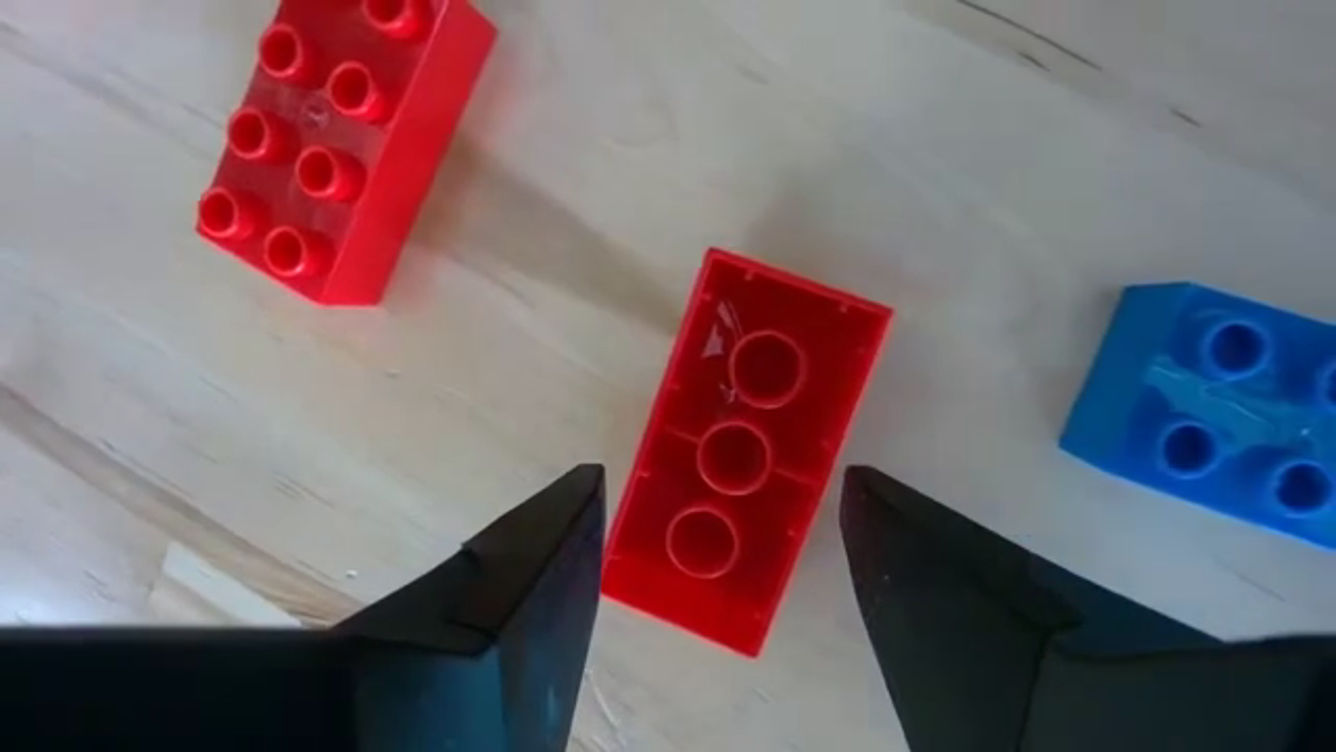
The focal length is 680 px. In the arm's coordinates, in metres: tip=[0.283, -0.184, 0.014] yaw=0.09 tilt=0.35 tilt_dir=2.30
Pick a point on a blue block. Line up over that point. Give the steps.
Blue block: pixel (1203, 414)
Spot straight below the gripper: (735, 500)
Gap right in the picture: about 0.071 m
Gap up in the picture: about 0.015 m
Picture right, in the arm's axes = (cos(yaw), sin(yaw)) = (cos(0.09), sin(0.09)) = (0.996, 0.090)
Picture up, in the arm's axes = (-sin(yaw), cos(yaw)) = (-0.090, 0.996)
Move = gap right * picture right + gap up * picture up = 0.071 * (0.996, 0.090) + 0.015 * (-0.090, 0.996) = (0.069, 0.021) m
Goal = tip + move = (0.283, -0.184) + (0.069, 0.021) = (0.352, -0.163) m
Length of the move = sqrt(0.069^2 + 0.021^2) = 0.072 m
Lined up before moving (within 0.02 m)? 0.072 >= 0.02, so no
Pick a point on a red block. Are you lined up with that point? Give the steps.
Red block: pixel (781, 335)
Spot straight below the gripper: (735, 500)
Gap right in the picture: about 0.007 m
Gap up in the picture: about 0.026 m
Picture right, in the arm's axes = (cos(yaw), sin(yaw)) = (cos(0.09), sin(0.09)) = (0.996, 0.090)
Picture up, in the arm's axes = (-sin(yaw), cos(yaw)) = (-0.090, 0.996)
Move = gap right * picture right + gap up * picture up = 0.007 * (0.996, 0.090) + 0.026 * (-0.090, 0.996) = (0.005, 0.027) m
Goal = tip + move = (0.283, -0.184) + (0.005, 0.027) = (0.288, -0.157) m
Length of the move = sqrt(0.005^2 + 0.027^2) = 0.027 m
Lined up (within 0.02 m)? 0.027 >= 0.02, so no
